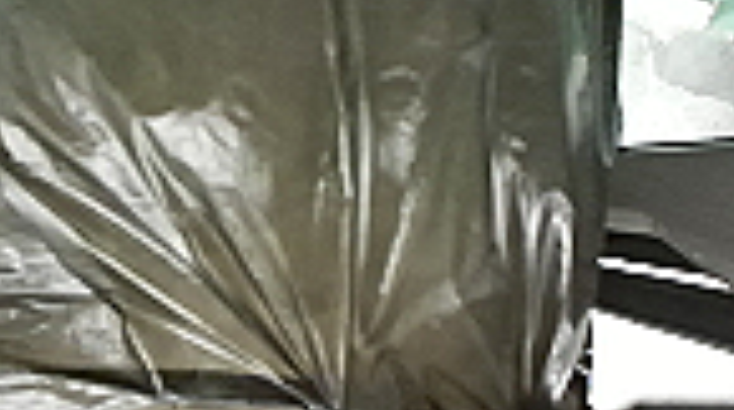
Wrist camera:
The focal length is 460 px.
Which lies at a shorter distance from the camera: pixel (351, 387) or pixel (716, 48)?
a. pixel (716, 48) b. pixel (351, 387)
b
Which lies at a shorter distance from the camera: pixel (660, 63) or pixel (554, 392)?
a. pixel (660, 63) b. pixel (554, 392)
b
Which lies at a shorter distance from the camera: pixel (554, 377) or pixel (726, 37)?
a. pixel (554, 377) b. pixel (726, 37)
a
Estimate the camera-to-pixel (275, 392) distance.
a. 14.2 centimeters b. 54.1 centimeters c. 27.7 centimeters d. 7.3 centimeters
a
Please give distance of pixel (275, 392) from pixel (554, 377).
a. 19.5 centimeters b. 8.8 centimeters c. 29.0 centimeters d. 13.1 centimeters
b
